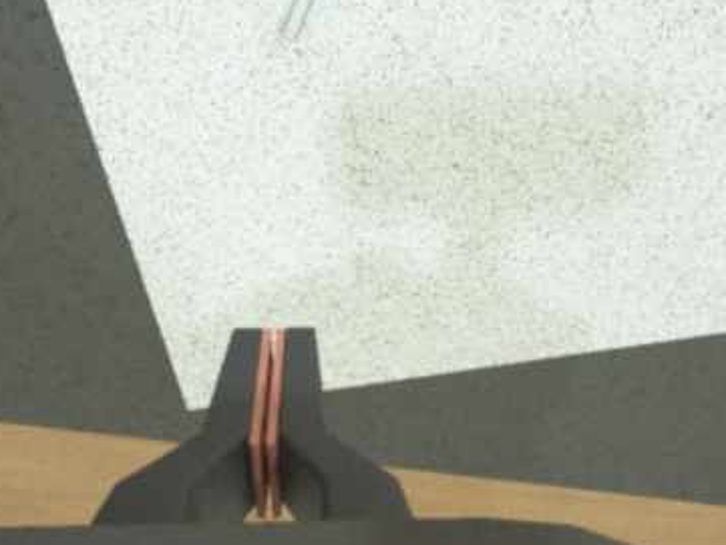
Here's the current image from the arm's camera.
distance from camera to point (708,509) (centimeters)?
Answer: 179.0 centimetres
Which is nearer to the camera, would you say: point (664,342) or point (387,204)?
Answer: Point (387,204)
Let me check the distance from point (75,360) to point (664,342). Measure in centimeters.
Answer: 36.1 centimetres
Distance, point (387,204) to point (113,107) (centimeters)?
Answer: 14.3 centimetres
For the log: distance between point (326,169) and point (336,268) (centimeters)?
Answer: 5.8 centimetres
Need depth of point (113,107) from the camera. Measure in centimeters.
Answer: 31.9 centimetres
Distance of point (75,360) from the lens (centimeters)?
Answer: 38.9 centimetres
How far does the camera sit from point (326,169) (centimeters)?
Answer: 34.4 centimetres
